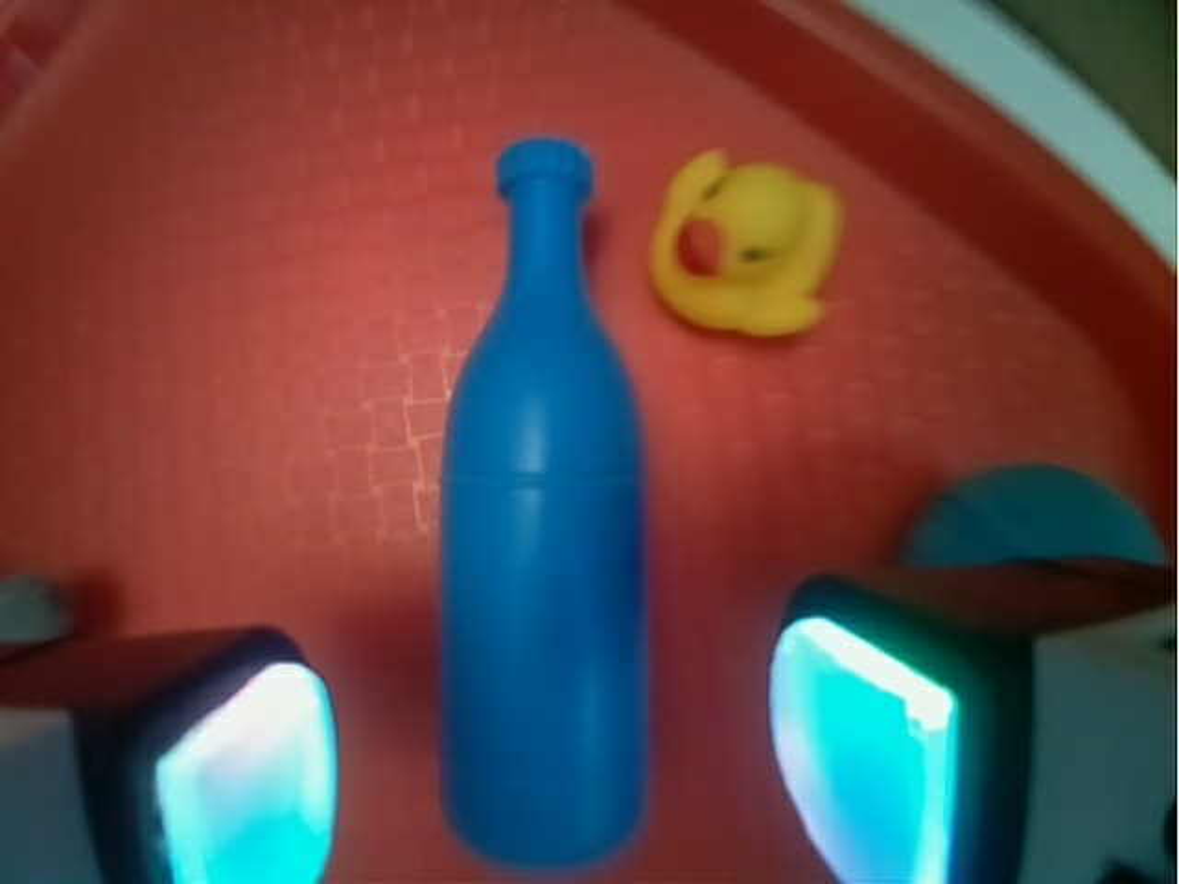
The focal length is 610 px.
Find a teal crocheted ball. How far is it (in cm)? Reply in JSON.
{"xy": [1032, 518], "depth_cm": 9.1}
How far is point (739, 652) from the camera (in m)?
0.11
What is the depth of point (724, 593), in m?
0.11
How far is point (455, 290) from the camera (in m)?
0.12
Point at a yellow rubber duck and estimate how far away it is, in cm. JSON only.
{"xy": [747, 242], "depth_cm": 9.1}
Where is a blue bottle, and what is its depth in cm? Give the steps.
Position in the image: (544, 555)
Edges: (443, 504), (642, 504)
Span in pixels = 642 - 443 = 199 px
Actual span ≈ 3.1 cm
Distance = focal length * actual span / span in pixels = 610 * 3.1 / 199 = 9.5 cm
